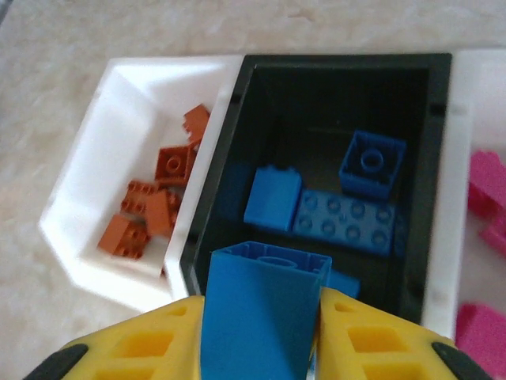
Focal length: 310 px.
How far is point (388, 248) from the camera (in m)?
0.192
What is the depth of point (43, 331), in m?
0.284
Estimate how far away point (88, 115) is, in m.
0.237
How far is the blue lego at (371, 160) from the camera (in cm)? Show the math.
Real size ≈ 3.8 cm
Edge pixels: (361, 194), (380, 135)
Apparent size = √((380 - 361)² + (194 - 135)²) = 62 px
Distance from the camera = focal length · real size / apparent size = 310 · 3.8 / 62 = 19.0 cm
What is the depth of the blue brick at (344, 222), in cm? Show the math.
Real size ≈ 3.1 cm
Edge pixels: (340, 243), (351, 198)
Apparent size = √((351 - 340)² + (243 - 198)²) = 46 px
Distance from the camera = focal length · real size / apparent size = 310 · 3.1 / 46 = 20.9 cm
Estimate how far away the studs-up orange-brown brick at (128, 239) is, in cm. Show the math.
Real size ≈ 3.3 cm
Edge pixels: (106, 229), (143, 247)
Apparent size = √((143 - 106)² + (247 - 229)²) = 41 px
Distance from the camera = focal length · real size / apparent size = 310 · 3.3 / 41 = 25.0 cm
